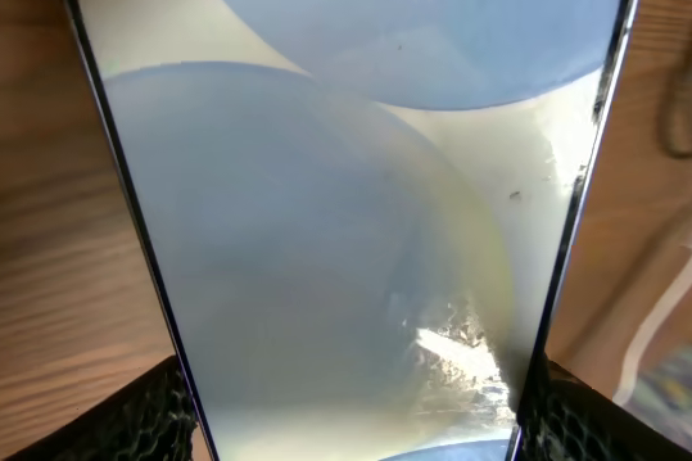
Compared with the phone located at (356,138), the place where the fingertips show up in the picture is lower.
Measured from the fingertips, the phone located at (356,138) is 0.06 m away.
